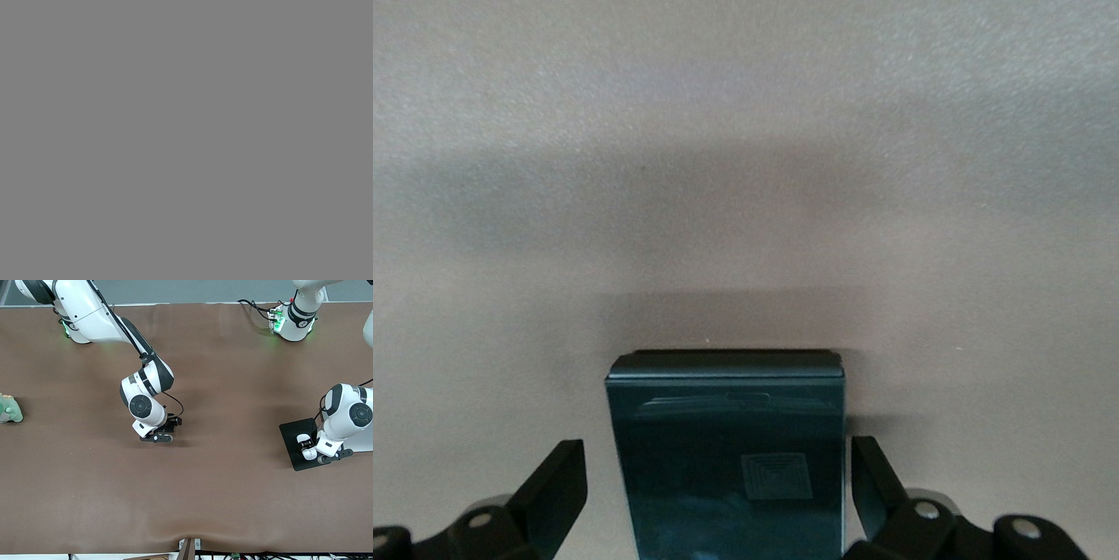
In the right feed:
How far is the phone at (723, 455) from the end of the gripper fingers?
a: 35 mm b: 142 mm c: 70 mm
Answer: a: 35 mm
